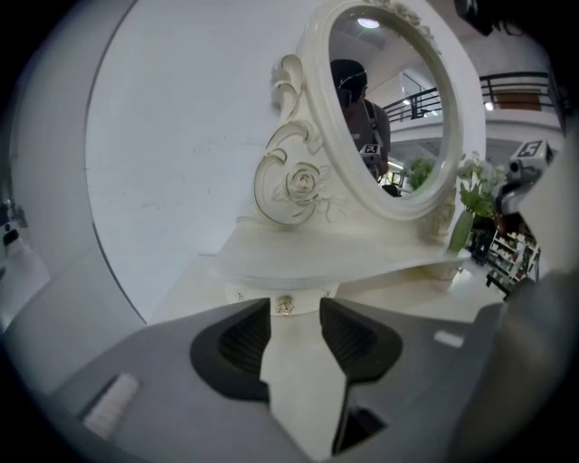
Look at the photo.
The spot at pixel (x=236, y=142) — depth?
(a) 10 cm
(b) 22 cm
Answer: b
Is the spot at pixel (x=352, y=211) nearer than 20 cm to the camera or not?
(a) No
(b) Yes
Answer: a
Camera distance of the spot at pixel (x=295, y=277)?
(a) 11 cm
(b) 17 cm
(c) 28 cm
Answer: b
